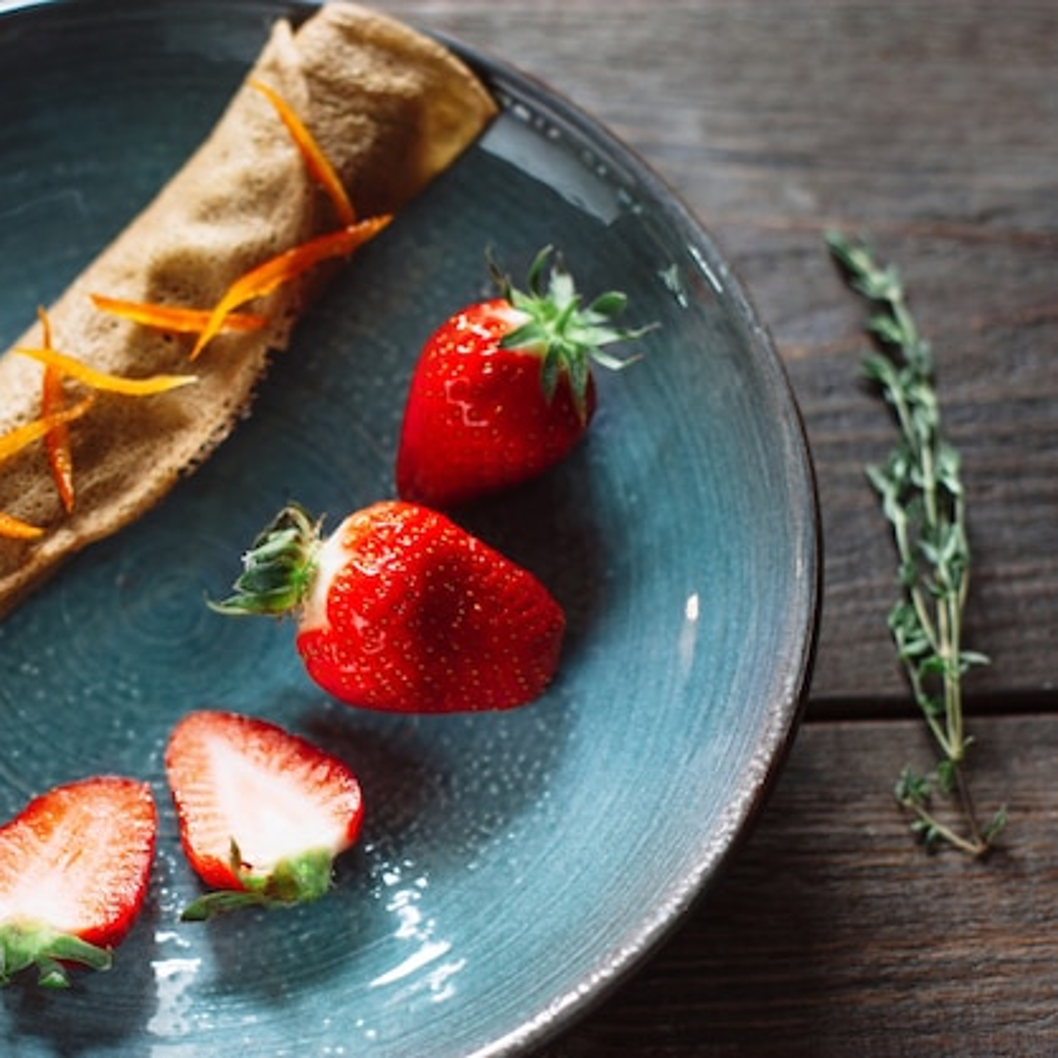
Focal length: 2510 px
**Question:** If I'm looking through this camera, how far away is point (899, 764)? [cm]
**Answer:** It's about 44.4 cm away.

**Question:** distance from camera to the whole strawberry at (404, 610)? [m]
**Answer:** Depth: 0.409 m.

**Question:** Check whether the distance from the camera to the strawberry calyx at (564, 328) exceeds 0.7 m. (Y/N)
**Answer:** N

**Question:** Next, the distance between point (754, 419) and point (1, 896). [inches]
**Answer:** The distance is about 5.9 in.

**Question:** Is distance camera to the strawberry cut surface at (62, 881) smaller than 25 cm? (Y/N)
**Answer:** N

